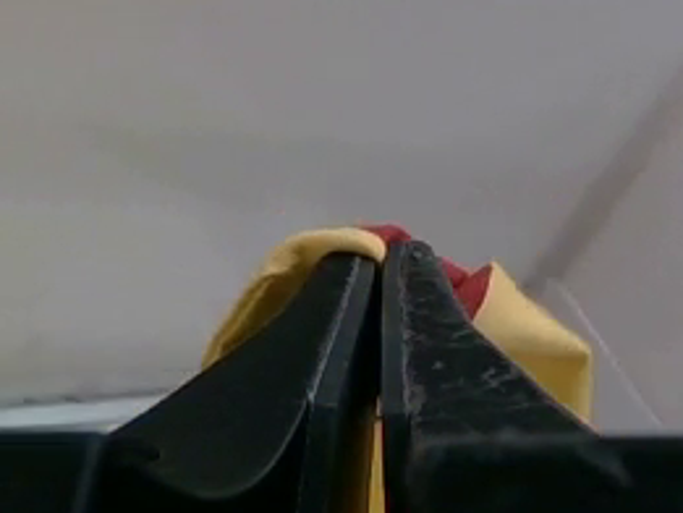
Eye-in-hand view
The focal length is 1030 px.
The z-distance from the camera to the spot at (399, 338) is 4.1 inches.
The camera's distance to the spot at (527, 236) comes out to 42.0 inches.
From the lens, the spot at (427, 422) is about 3.2 inches away.
